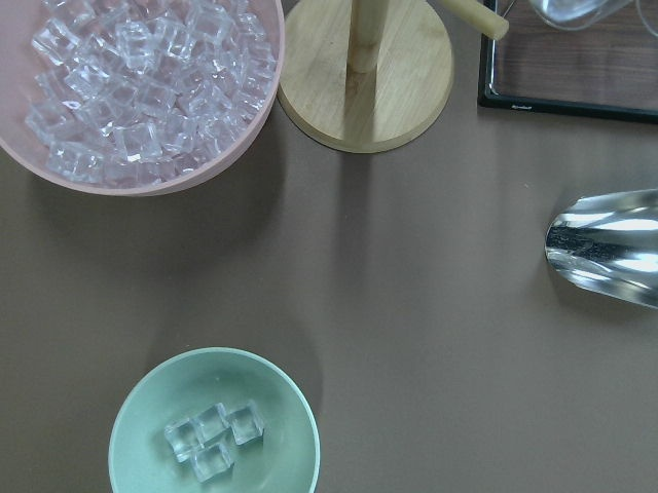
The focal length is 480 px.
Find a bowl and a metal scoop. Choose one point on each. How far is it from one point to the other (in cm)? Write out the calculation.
Bowl: at (154, 407), depth ≈ 33.9 cm
Metal scoop: at (607, 248), depth ≈ 36.4 cm
Difference across the image ≈ 35.6 cm
Depth difference = 36.4 - 33.9 = 2.5 cm
Straight-line distance = √(difference across the image² + depth difference²) = √(35.6² + 2.5²) = 35.7 cm
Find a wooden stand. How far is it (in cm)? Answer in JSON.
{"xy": [366, 71], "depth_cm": 38.7}
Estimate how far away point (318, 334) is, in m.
0.375
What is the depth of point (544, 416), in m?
0.371
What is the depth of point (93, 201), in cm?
38.4
